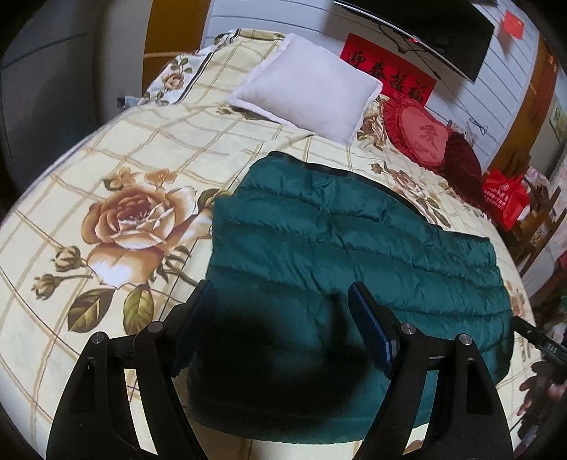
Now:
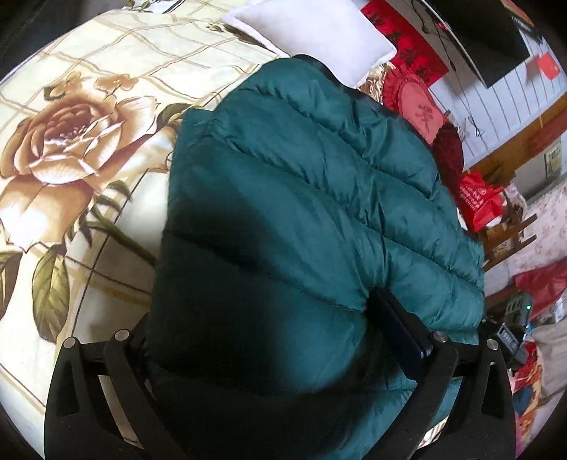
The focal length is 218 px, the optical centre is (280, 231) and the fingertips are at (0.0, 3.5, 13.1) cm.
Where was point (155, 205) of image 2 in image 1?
[206, 258]
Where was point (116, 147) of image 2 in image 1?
[174, 225]
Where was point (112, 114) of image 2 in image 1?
[165, 202]
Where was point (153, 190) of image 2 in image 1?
[203, 250]
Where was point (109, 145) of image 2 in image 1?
[169, 223]
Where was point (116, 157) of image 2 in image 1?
[175, 231]
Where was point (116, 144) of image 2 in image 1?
[173, 223]
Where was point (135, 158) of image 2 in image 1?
[189, 231]
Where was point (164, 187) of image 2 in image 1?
[210, 247]
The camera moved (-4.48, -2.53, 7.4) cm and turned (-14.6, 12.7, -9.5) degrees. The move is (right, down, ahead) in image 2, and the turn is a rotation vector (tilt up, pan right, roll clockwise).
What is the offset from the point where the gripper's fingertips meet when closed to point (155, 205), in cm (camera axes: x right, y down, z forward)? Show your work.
In image 1: (206, 258)
Lens distortion: too large to triangulate
Depth by eye ~ 12.6 cm
Right of the camera ~ -8.2 cm
Down from the camera ~ -1.7 cm
From the fingertips = (right, down, depth) - fingertips = (-8.2, -1.7, 12.6) - (0.0, 3.5, 13.1) = (-8.2, -5.2, -0.5) cm
Would the fingertips close on that exact spot? no
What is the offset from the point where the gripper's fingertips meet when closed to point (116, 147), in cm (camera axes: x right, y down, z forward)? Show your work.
In image 1: (174, 225)
Lens distortion: too large to triangulate
Depth by eye ~ 12.4 cm
Right of the camera ~ -12.7 cm
Down from the camera ~ -6.5 cm
From the fingertips = (right, down, depth) - fingertips = (-12.7, -6.5, 12.4) - (0.0, 3.5, 13.1) = (-12.7, -10.0, -0.7) cm
Would the fingertips close on that exact spot? no
